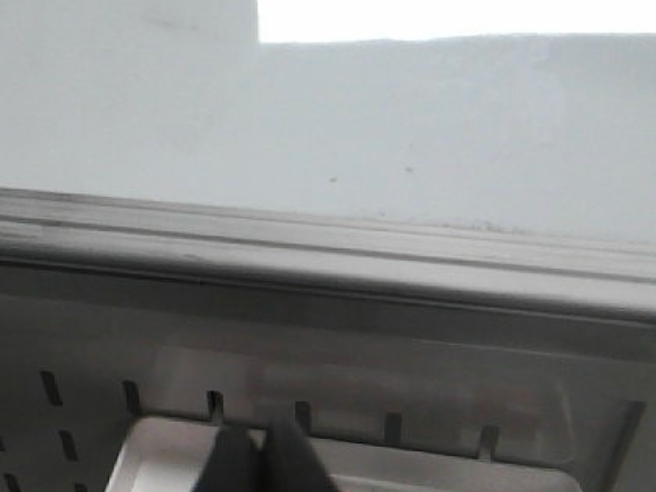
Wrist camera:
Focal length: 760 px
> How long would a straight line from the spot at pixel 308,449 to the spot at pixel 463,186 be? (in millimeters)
around 139 millimeters
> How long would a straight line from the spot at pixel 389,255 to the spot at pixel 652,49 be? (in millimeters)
around 95 millimeters
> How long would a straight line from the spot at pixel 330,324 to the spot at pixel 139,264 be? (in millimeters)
around 70 millimeters
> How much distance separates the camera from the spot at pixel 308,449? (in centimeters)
around 10 centimeters
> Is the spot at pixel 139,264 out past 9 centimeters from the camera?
yes
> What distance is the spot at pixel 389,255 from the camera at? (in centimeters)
around 22 centimeters
